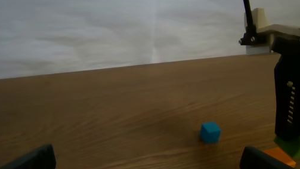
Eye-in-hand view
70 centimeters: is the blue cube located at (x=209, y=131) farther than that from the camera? no
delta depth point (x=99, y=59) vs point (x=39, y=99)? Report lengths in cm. 15.9 centimeters
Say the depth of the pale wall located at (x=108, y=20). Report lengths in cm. 57.8 centimeters
